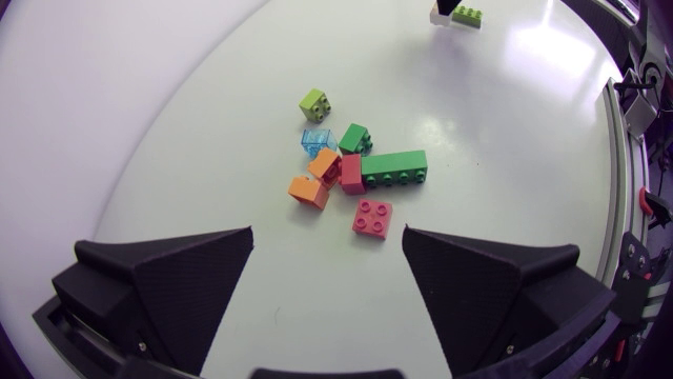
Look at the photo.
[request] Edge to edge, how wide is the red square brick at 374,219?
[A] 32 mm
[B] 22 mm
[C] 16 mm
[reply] [A]
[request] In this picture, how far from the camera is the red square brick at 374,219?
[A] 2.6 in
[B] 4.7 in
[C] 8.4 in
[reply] [C]
